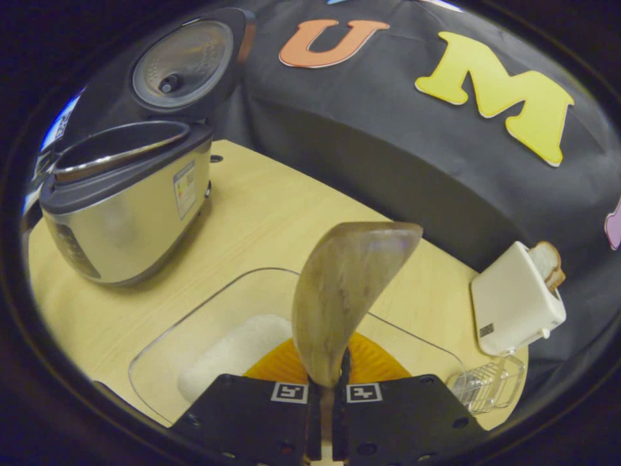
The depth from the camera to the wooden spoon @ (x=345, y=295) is 0.07 metres.
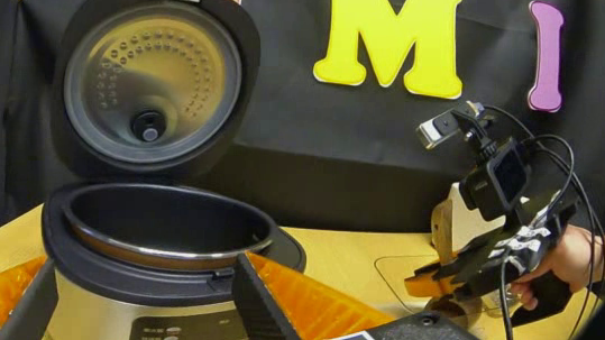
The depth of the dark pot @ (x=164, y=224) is 0.36 metres.
